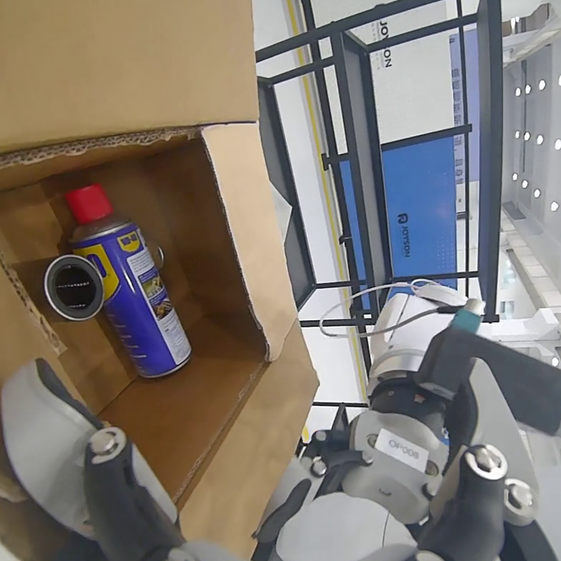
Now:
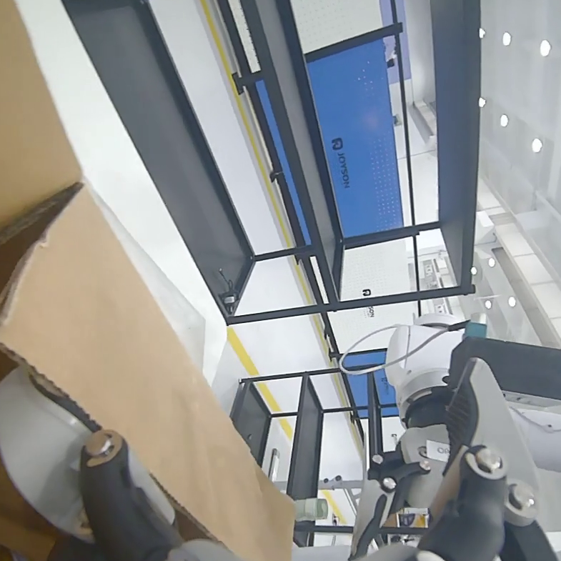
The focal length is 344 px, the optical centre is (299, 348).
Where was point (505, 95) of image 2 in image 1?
out of view
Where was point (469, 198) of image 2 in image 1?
[496, 242]
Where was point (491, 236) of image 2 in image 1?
[555, 333]
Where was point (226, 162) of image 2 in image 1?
[308, 221]
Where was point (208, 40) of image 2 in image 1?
[312, 127]
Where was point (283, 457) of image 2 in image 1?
hidden
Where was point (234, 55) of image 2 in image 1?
[325, 139]
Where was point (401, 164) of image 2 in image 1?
[464, 244]
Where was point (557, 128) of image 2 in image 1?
out of view
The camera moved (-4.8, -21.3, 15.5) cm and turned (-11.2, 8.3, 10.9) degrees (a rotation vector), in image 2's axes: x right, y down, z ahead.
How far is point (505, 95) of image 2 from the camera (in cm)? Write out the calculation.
Same point in image 1: out of view, so can't triangulate
Depth ~ 489.8 cm
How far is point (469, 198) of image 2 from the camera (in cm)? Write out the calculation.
Same point in image 1: (496, 242)
Lens distortion: small
Without the rotation = (496, 242) rotated by (11.2, -8.3, -10.9) degrees = (419, 140)
Shift in y = 140 - 198 = -58 px
Pixels from centre = 140 - 348 = -208 px
Depth = (focal length * move down - pixels from centre * move ahead) / shift = (344 * (-21.3) - (-208) * 15.5) / (-58) = (-7327.2 - (-3224)) / (-58) = -4103.2 / (-58) = 70.7 cm
